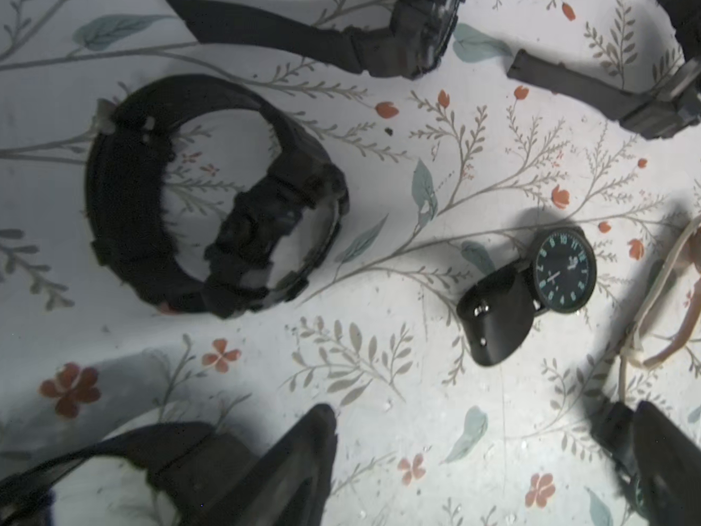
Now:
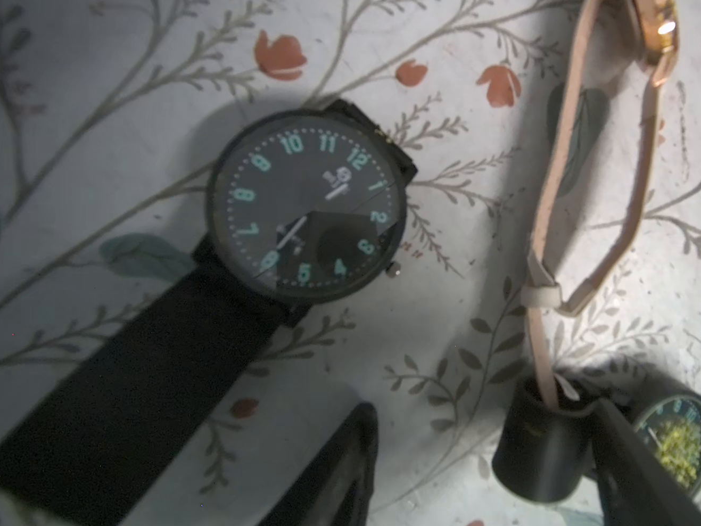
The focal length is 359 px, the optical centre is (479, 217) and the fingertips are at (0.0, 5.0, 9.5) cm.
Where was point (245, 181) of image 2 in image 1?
[545, 247]
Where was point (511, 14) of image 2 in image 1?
[650, 220]
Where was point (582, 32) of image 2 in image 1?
[679, 245]
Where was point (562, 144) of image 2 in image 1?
[657, 288]
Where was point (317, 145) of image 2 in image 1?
[571, 243]
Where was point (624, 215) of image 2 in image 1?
[673, 336]
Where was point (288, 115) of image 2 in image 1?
[562, 225]
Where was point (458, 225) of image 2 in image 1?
[598, 304]
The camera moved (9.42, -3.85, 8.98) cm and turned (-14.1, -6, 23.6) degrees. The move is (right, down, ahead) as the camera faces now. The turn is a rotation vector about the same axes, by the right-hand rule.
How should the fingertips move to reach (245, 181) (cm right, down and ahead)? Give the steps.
Match in image 1: (545, 247)
Lens distortion: small
Without the rotation = (545, 247) rotated by (14.1, 6, -23.6) degrees = (574, 122)
Parallax in x = 574 - 245 = 329 px
Pixels from centre = 574 - 479 = 95 px
Depth = (focal length * move right - pixels from centre * move ahead) / parallax = (359 * 9.42 - 95 * 8.98) / 329 = (3381.78 - 853.1) / 329 = 2528.68 / 329 = 7.7 cm
Right of the camera = (x - centre x) * depth / focal length = (245 - 479) * 7.7 / 359 = -5.0 cm
Down from the camera = (y - centre y) * depth / focal length = (181 - 217) * 7.7 / 359 = -0.8 cm
Offset = (right, down, depth) - fingertips = (-5.0, -0.8, 7.7) - (0.0, 5.0, 9.5) = (-5.0, -5.8, -1.8) cm
Is that point where the fingertips would close? no
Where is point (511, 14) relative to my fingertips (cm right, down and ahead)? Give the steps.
Match in image 1: (650, 220)
Lens distortion: small
Without the rotation = (650, 220) rotated by (14.1, 6, -23.6) degrees = (675, 44)
Parallax in x = 675 - 511 = 164 px
Pixels from centre = 675 - 479 = 196 px
Depth = (focal length * move right - pixels from centre * move ahead) / parallax = (359 * 9.42 - 196 * 8.98) / 164 = (3381.78 - 1760.08) / 164 = 1621.7 / 164 = 9.9 cm
Right of the camera: about 0.9 cm
Down from the camera: about -5.2 cm
Offset = (right, down, depth) - fingertips = (0.9, -5.2, 9.9) - (0.0, 5.0, 9.5) = (0.9, -10.2, 0.4) cm
Is that point where the fingertips would close? no
